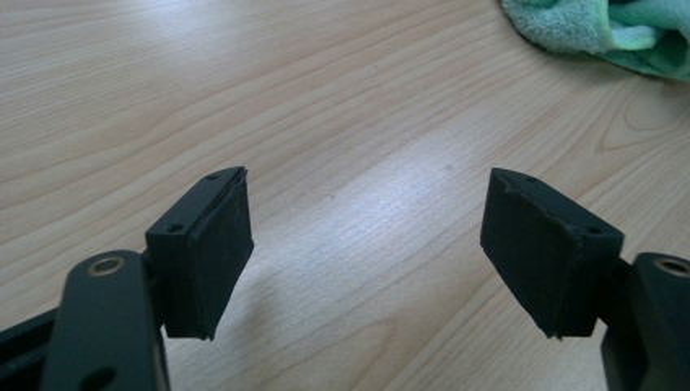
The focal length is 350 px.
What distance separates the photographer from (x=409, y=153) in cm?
16.1

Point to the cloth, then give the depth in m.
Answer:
[601, 25], 0.184 m

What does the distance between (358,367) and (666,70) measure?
0.236 m

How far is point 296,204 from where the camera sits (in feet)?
0.467

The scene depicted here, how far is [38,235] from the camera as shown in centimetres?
12.6

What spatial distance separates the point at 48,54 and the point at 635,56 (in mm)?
318

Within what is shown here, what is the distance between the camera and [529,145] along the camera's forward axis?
6.73 inches

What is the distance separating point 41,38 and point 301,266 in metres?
0.178

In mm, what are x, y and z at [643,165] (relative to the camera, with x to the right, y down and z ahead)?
(148, -14, 172)

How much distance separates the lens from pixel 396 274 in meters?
0.131

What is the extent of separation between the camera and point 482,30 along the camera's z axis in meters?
0.217

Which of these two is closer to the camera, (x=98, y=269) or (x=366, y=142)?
(x=98, y=269)

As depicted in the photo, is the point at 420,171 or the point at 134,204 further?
the point at 420,171

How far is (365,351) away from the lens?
0.384ft

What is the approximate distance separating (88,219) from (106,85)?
2.80 inches

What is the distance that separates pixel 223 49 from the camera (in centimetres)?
18.5

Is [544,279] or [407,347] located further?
[407,347]

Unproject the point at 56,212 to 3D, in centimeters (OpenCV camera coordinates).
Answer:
(-10.8, 0.7, 13.1)
